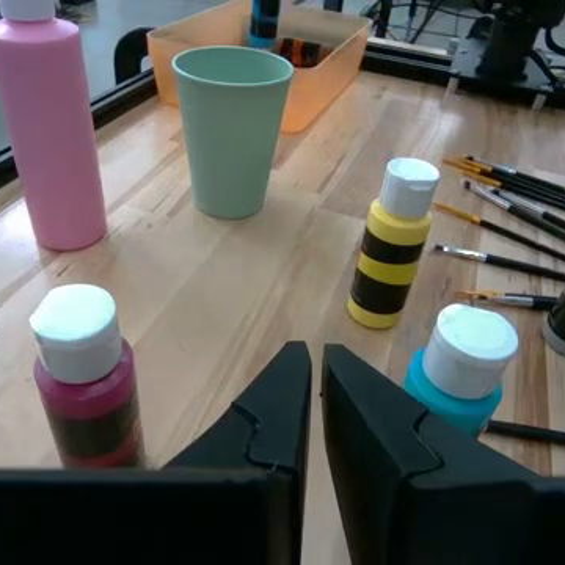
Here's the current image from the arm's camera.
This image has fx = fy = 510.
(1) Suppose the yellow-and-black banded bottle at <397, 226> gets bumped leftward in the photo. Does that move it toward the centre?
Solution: yes
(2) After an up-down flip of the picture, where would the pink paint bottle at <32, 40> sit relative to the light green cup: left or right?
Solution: left
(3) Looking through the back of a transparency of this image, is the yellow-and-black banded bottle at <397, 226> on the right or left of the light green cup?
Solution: left
